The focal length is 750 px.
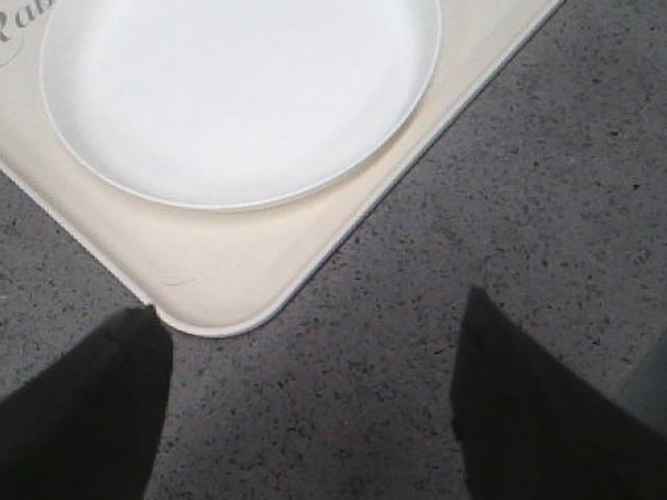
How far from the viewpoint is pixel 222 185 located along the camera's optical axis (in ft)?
1.053

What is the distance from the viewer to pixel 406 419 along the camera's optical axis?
0.280 metres

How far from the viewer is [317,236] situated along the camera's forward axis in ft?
1.016

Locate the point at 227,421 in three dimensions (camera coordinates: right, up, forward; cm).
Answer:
(-4.0, -6.4, 28.6)

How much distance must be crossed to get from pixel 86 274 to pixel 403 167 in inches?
5.55

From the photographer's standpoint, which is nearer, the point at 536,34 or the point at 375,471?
the point at 375,471

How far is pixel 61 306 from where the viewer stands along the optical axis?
31.2 cm

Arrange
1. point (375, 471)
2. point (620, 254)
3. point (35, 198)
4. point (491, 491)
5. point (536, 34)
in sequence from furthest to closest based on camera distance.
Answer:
point (536, 34), point (35, 198), point (620, 254), point (375, 471), point (491, 491)

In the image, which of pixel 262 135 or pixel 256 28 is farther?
pixel 256 28

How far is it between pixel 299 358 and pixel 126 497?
190 millimetres

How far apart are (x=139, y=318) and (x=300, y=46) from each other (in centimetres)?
26.2

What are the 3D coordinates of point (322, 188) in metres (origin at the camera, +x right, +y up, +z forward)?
(-0.005, 0.025, 0.309)

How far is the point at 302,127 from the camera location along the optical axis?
1.085 feet

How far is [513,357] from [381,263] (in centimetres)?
20.4

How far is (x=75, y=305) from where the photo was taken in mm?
312

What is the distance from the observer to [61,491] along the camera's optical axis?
0.086 metres

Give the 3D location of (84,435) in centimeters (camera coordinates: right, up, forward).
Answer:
(-3.0, -2.2, 9.1)

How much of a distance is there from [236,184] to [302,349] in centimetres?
7.8

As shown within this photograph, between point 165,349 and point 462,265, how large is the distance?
0.652 feet

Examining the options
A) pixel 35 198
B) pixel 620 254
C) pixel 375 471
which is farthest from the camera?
pixel 35 198

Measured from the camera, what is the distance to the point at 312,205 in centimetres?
31.7

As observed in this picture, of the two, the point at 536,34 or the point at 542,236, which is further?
the point at 536,34

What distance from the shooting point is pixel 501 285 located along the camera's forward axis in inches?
11.73
